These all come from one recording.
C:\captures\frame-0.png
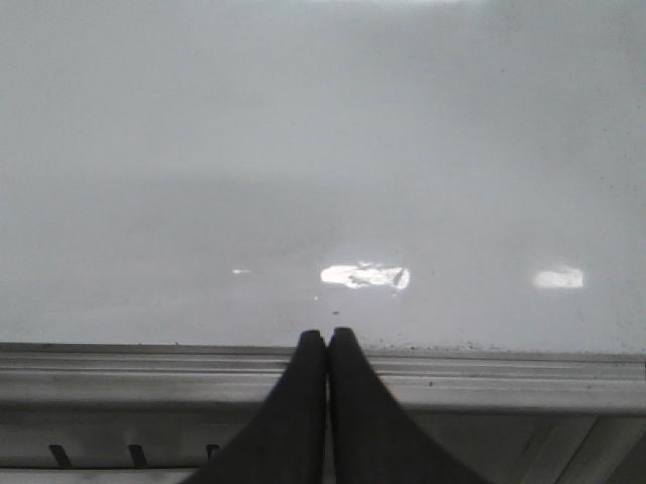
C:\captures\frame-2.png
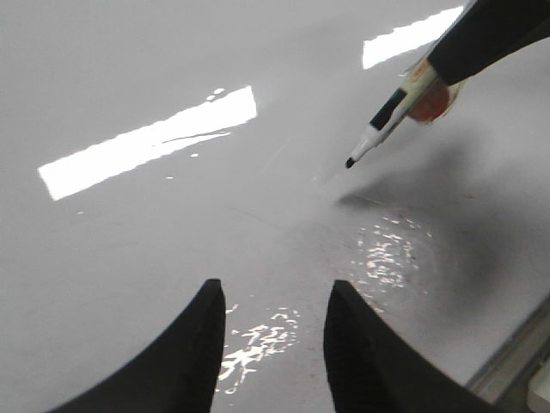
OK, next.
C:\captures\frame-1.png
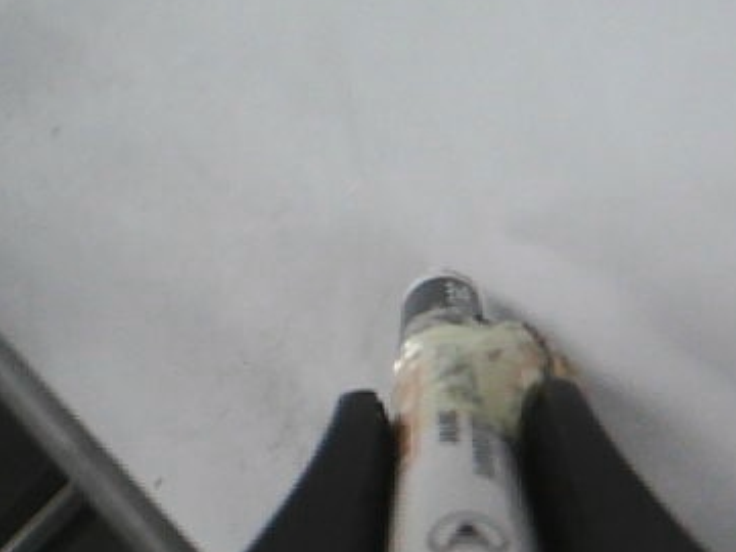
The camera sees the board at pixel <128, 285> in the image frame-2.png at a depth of 0.230 metres.
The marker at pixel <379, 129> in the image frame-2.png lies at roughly 0.261 metres from the camera.
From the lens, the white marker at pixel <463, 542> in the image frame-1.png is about 0.079 metres away.
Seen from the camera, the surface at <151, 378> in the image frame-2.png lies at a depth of 0.069 metres.
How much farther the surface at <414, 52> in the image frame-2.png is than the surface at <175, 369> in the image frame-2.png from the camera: 0.308 metres.
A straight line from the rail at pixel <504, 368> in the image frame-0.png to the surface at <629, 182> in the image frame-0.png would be 0.082 metres long.
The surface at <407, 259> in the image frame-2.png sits 0.293 metres from the camera.
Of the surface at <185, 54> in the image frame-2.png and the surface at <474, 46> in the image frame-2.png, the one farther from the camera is the surface at <185, 54> in the image frame-2.png.
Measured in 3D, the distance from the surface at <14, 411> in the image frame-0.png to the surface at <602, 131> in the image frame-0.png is 0.220 metres.
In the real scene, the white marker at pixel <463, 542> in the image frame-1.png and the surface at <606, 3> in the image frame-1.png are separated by 0.142 metres, point to point.
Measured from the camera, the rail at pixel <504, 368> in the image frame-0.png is 0.170 metres away.
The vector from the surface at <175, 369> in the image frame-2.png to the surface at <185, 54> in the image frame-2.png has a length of 0.262 metres.
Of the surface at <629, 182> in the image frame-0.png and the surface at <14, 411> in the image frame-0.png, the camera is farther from the surface at <629, 182> in the image frame-0.png.
